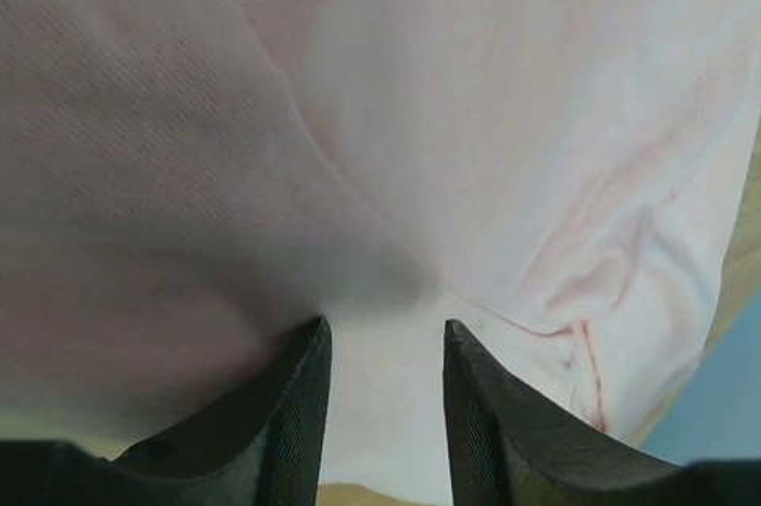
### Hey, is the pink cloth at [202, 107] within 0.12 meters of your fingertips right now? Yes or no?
yes

